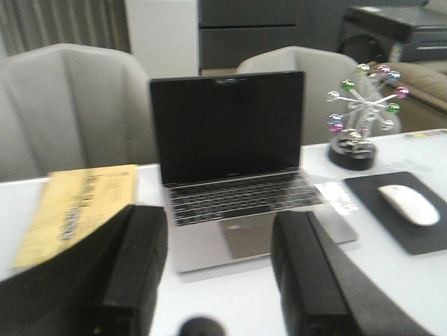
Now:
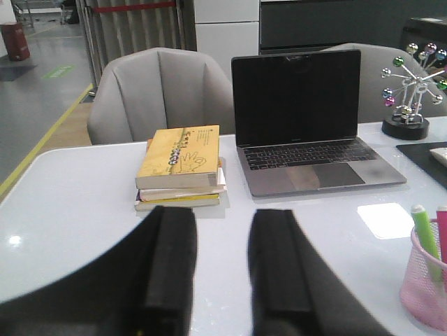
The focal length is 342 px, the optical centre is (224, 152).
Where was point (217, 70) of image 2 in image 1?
[140, 75]
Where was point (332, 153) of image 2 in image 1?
[273, 195]
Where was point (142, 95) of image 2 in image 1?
[43, 106]
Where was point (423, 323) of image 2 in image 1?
out of view
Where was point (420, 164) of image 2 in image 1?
[370, 208]
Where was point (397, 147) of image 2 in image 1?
[345, 181]
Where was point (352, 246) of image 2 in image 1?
out of view
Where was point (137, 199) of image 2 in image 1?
hidden
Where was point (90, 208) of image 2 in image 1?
out of view
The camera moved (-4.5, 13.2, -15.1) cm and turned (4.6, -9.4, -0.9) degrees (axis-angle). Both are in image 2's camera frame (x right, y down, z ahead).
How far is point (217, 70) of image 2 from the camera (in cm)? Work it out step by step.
Match in image 1: (140, 75)
Lens distortion: small
Corrected for the turn = (140, 75) rotated by (-4.6, 9.4, 0.9) degrees = (199, 104)
Parallax in y = 104 - 70 = 34 px
Pixels from centre = 104 - 152 = -48 px
Depth = (focal length × move down - pixels from centre × move ahead) / parallax = (342 × 13.2 - (-48) × (-15.1)) / 34 = (4514.4 - 724.8) / 34 = 3789.6 / 34 = 111.5 cm
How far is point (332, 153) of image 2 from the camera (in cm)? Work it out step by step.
Match in image 1: (273, 195)
Lens distortion: small
Corrected for the turn = (273, 195) rotated by (-4.6, 9.4, 0.9) degrees = (332, 227)
Parallax in y = 227 - 153 = 74 px
Pixels from centre = 227 - 152 = 75 px
Depth = (focal length × move down - pixels from centre × move ahead) / parallax = (342 × 13.2 - 75 × (-15.1)) / 74 = (4514.4 - (-1132.5)) / 74 = 5646.9 / 74 = 76.3 cm
